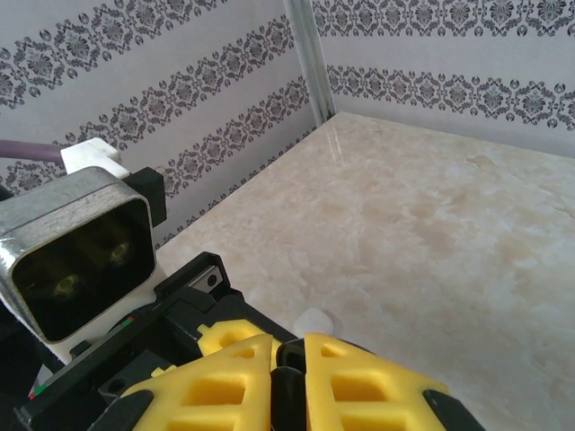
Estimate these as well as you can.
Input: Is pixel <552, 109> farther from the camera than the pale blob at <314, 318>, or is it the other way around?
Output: Pixel <552, 109>.
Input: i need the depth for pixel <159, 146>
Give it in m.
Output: 0.673m.
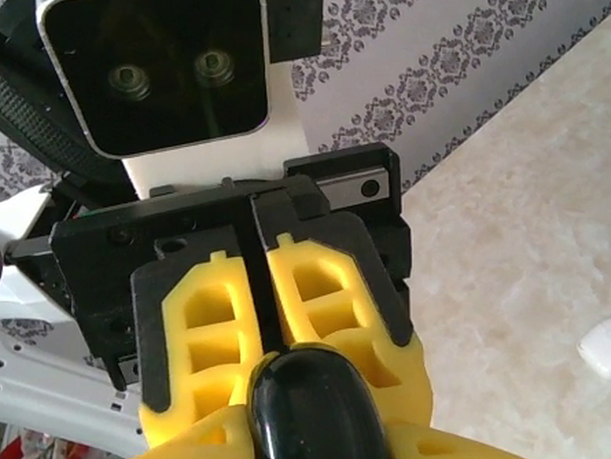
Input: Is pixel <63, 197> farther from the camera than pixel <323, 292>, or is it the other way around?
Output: Pixel <63, 197>.
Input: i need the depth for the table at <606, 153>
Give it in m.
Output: 0.559m.
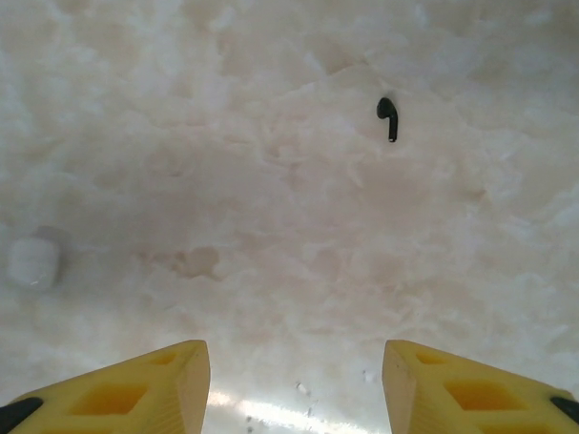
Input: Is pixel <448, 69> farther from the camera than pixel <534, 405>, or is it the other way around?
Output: Pixel <448, 69>.
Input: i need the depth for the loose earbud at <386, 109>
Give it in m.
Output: 0.275m.
